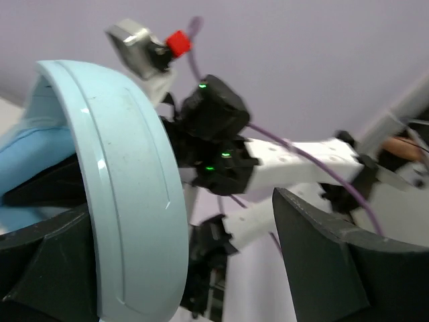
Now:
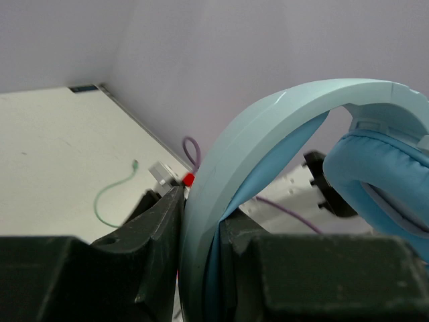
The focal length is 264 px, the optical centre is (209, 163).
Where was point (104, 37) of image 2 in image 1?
out of view
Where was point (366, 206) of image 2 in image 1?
moved
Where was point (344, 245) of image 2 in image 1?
on the gripper
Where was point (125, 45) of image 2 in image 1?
out of view
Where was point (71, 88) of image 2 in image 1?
out of view
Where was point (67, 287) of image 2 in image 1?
on the gripper
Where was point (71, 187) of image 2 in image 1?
out of view
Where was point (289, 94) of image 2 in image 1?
moved
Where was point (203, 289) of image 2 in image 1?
moved
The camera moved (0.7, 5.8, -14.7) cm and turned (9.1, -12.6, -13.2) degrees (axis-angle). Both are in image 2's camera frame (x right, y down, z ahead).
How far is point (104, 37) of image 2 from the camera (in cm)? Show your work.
In image 1: out of view, so can't triangulate
Depth ~ 89.5 cm
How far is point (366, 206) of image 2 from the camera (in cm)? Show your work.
In image 1: it moved, so can't triangulate
Depth ~ 18.0 cm
